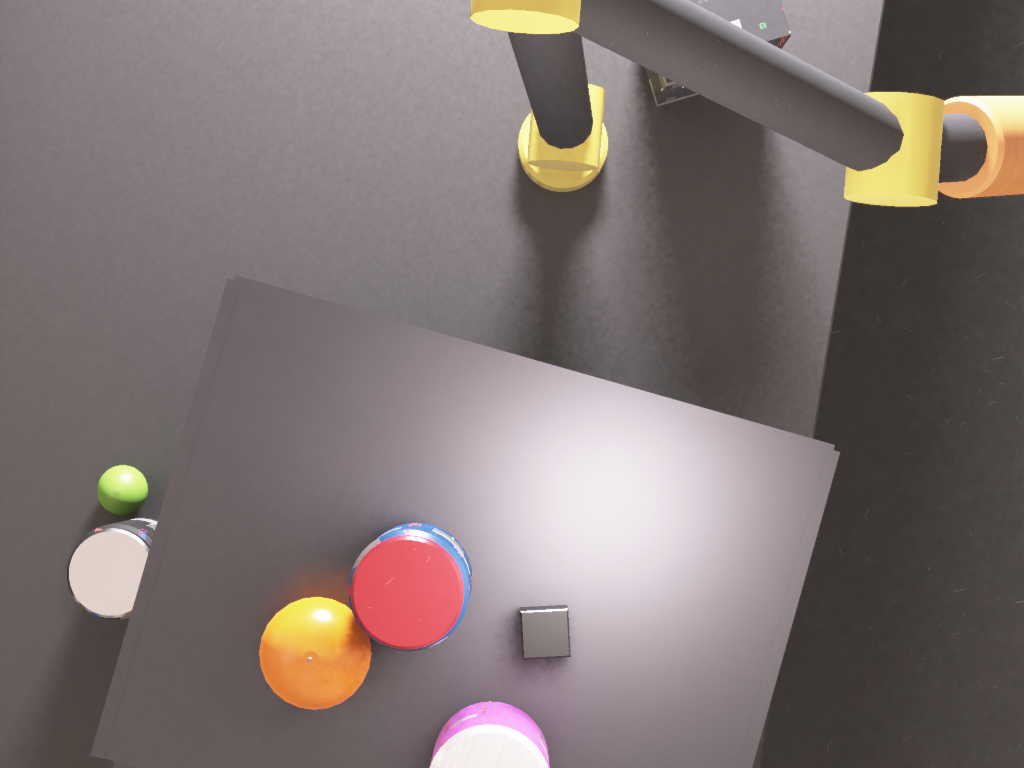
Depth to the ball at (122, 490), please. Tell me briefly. I'd say 1.68 m.
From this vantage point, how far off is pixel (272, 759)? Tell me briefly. Pixel (272, 759) sits about 1.28 m away.
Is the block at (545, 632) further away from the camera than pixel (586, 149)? No
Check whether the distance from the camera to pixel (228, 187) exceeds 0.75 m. Yes
